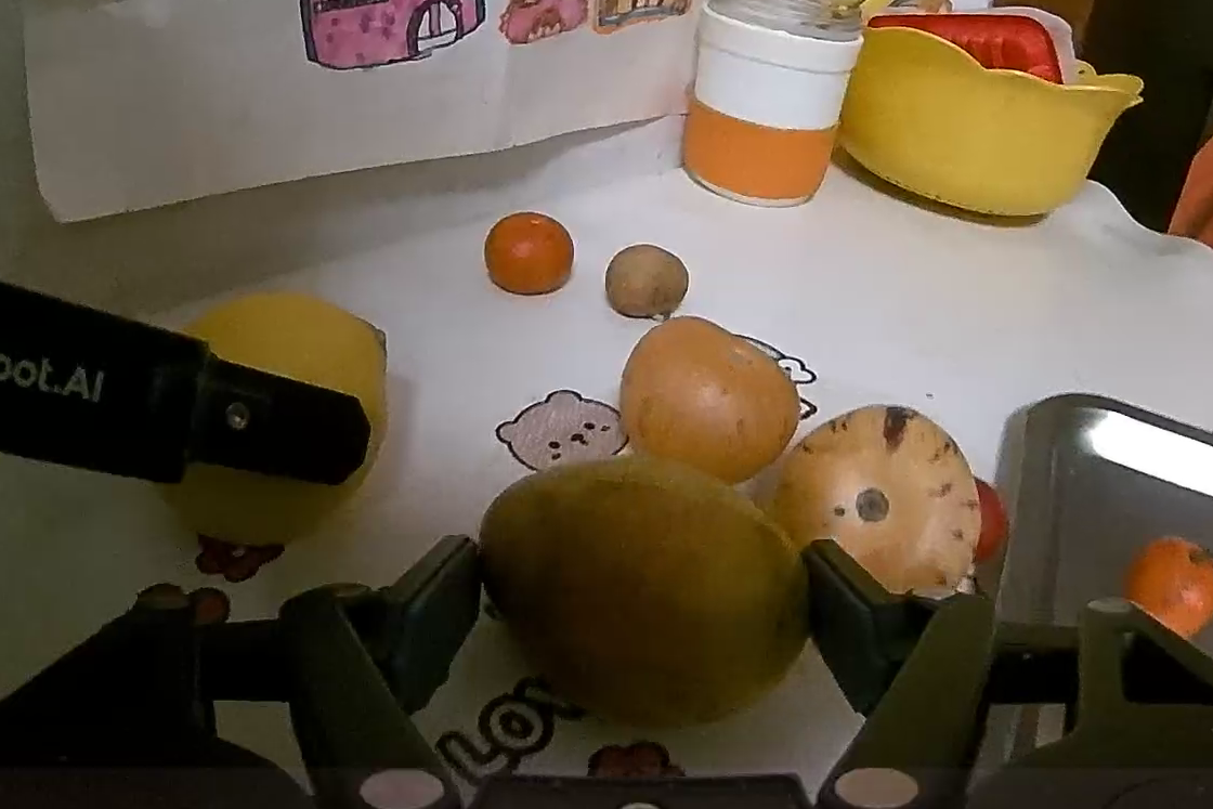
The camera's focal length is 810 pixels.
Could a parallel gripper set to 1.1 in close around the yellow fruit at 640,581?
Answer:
no
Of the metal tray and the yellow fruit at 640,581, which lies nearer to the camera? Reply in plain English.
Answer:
In this photo, of the metal tray and the yellow fruit at 640,581, the one closer to the camera is the yellow fruit.
